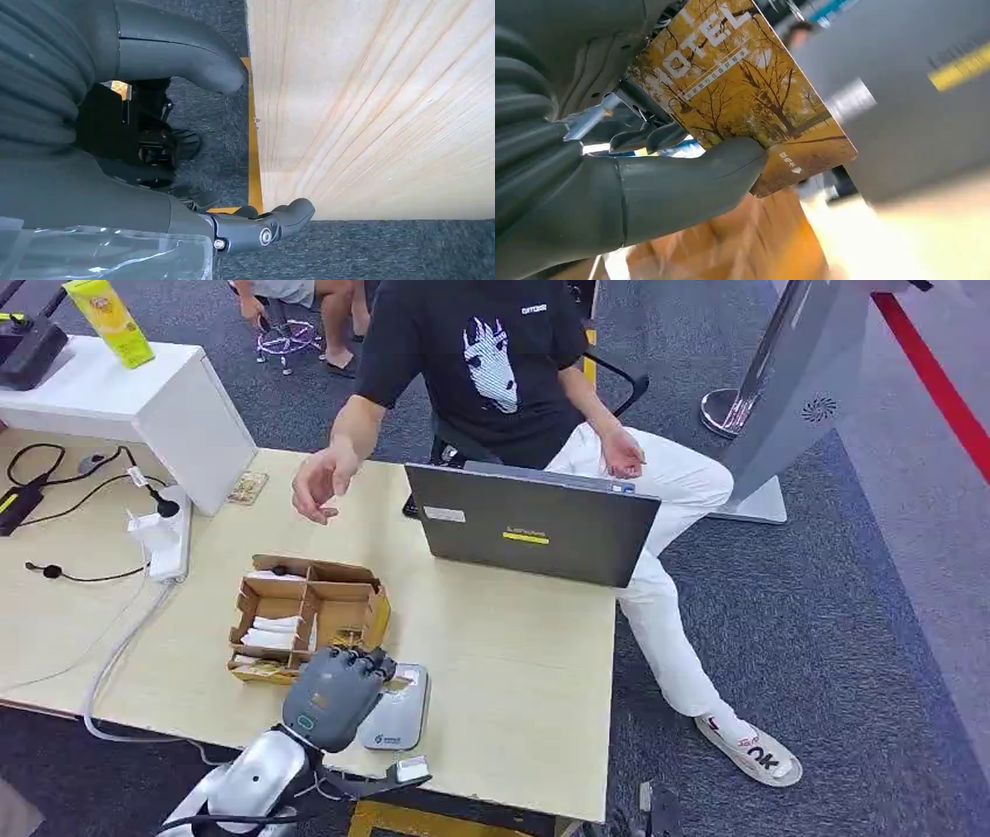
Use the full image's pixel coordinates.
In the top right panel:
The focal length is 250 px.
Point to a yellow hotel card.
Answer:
(739, 87)

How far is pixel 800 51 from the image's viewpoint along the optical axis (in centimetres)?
35.0
